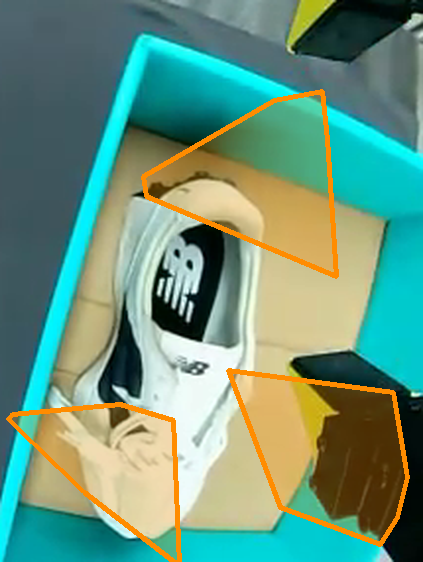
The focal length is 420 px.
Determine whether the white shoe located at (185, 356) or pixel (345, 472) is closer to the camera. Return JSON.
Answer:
{"value": "pixel (345, 472)"}
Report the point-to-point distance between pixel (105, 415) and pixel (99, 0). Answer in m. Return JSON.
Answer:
{"value_m": 0.345}
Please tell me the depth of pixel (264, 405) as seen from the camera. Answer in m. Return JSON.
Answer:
{"value_m": 0.380}
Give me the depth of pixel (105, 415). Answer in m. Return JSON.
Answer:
{"value_m": 0.278}
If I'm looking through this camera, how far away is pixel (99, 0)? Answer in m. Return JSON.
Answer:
{"value_m": 0.297}
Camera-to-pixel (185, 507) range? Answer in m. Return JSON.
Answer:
{"value_m": 0.297}
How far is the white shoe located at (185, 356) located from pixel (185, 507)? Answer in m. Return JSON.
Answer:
{"value_m": 0.154}
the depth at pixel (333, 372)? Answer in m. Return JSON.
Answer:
{"value_m": 0.113}
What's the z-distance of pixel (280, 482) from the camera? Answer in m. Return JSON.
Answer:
{"value_m": 0.398}
